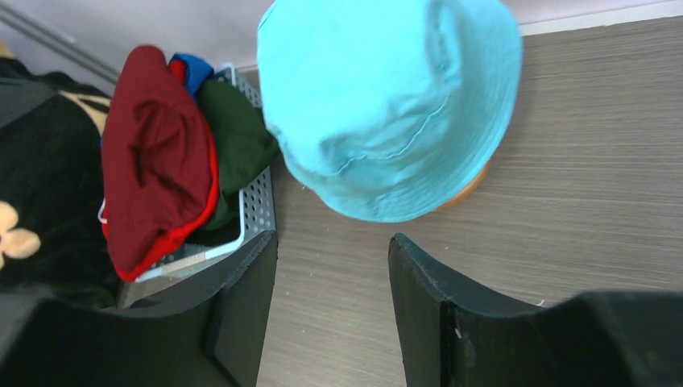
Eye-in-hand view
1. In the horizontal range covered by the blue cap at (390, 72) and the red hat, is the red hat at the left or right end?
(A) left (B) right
A
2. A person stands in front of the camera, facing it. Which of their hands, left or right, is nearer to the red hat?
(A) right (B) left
A
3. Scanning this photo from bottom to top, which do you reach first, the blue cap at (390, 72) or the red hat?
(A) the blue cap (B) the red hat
B
